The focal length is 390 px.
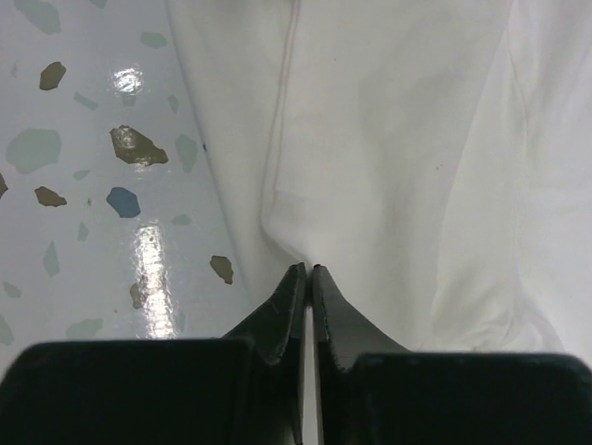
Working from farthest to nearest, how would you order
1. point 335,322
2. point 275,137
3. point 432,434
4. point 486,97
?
point 486,97 > point 275,137 > point 335,322 > point 432,434

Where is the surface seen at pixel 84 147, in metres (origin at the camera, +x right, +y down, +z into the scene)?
(-0.094, -0.033, 0.178)

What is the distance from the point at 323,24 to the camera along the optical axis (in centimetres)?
17.4

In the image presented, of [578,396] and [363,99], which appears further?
[363,99]

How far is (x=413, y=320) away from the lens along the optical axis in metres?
0.18

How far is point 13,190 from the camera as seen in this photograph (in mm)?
177

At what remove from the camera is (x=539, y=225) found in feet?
0.66

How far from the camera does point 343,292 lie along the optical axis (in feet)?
0.58

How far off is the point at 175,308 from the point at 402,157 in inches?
4.98

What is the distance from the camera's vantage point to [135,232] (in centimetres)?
18.3

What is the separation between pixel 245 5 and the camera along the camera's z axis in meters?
0.17

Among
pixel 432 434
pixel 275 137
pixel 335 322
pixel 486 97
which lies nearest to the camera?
pixel 432 434

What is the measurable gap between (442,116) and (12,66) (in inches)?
7.45

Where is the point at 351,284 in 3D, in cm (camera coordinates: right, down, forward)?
(2.5, 2.8, 17.7)

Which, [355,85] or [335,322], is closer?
[335,322]

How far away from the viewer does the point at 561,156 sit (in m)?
0.20

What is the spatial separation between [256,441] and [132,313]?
15.6cm

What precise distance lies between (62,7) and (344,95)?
0.13 metres

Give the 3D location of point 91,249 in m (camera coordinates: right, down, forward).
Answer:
(-0.093, 0.012, 0.181)

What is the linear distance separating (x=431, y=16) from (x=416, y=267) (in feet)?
0.38

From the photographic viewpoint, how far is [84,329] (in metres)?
0.18
